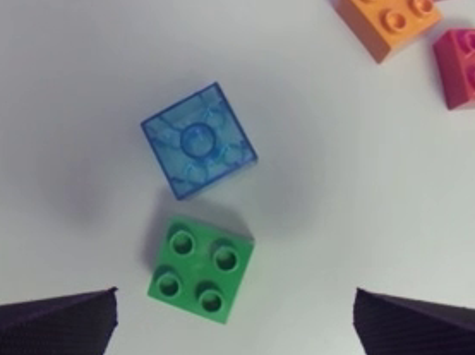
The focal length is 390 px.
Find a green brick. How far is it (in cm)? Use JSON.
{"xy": [204, 256], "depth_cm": 13.8}
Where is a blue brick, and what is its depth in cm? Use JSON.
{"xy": [196, 136], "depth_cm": 13.6}
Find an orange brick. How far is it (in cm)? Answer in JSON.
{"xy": [386, 11], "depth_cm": 13.4}
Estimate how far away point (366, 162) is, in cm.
15.3
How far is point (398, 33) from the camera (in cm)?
13.1
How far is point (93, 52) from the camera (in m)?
0.160
